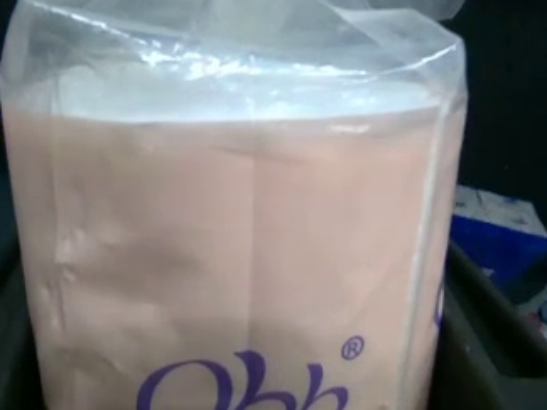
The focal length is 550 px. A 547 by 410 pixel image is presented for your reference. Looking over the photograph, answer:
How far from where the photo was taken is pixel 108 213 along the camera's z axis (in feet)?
0.233

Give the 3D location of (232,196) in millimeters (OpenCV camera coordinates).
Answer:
(-5, -1, 70)

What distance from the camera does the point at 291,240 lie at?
7.4cm

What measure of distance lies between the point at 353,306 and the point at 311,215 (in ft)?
0.052

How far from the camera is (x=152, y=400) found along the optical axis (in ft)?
0.257

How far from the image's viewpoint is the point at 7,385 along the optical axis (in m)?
0.073

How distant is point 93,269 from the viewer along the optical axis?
0.074m

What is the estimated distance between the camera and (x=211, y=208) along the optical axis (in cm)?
7.0

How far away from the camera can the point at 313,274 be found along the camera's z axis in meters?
0.077

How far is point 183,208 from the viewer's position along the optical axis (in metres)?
0.070

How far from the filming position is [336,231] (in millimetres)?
76

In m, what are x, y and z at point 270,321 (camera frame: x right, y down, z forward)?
(-0.001, 0.016, 0.077)

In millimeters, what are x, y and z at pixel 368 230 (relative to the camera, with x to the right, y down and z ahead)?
(12, 4, 78)
